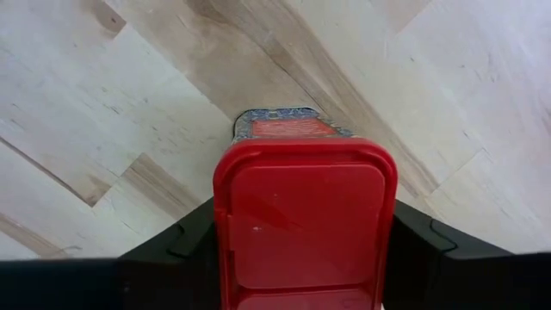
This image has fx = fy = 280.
By my estimate, the spot at (522, 162) is 15.9 cm from the camera.
When the spot at (281, 152) and the spot at (292, 108) are compared by distance to the camera, the closer is the spot at (281, 152).
Checking the spot at (447, 194) against the spot at (208, 247), the farther from the camera turns out to be the spot at (447, 194).
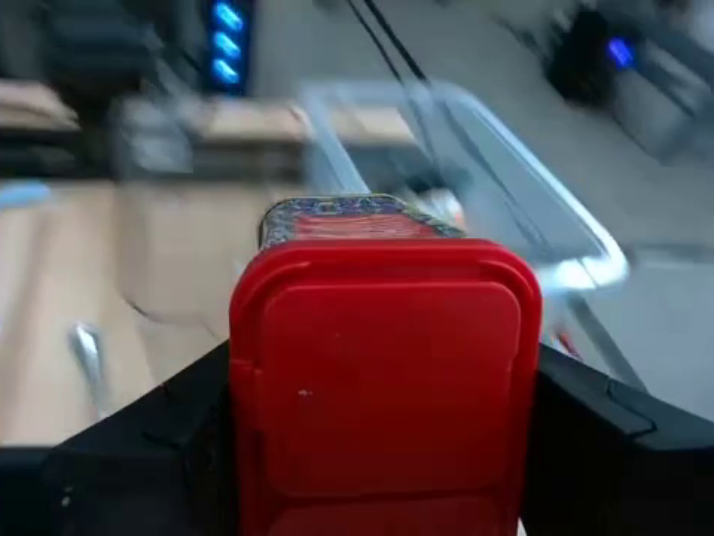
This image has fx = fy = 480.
By my estimate, the spot at (696, 45) is 271.5 cm from the camera.
When the spot at (353, 171) and the spot at (189, 265) are compared by distance to the camera, the closer is the spot at (353, 171).
Checking the spot at (570, 286) against the spot at (420, 61), the farther from the camera turns out to be the spot at (420, 61).
